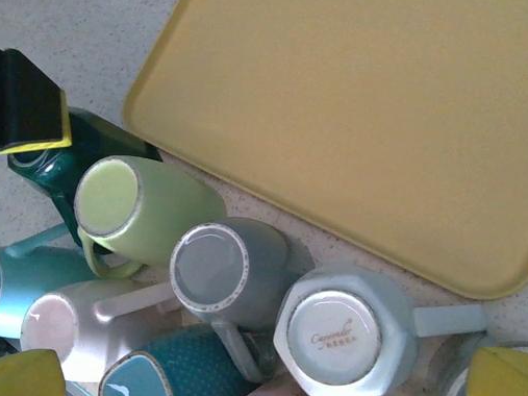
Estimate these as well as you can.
Nudging the yellow plastic tray at x=403, y=104 so it sits further from the image's vertical centre line means moving it which way, right or left?
Right
After a vertical flip of this frame, where would the yellow plastic tray at x=403, y=104 appear: right or left?
Right
